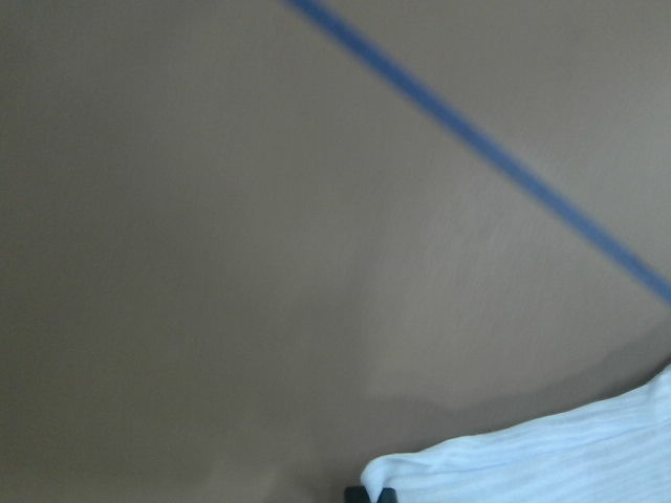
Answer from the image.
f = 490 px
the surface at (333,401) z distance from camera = 19.5 cm
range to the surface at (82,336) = 17.2 cm
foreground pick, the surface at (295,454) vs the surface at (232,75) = the surface at (295,454)
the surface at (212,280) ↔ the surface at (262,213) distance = 3.5 cm
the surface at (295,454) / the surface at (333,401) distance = 2.5 cm
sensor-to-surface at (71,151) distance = 18.5 cm
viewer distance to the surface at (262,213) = 20.4 cm
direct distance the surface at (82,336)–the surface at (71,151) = 7.0 cm
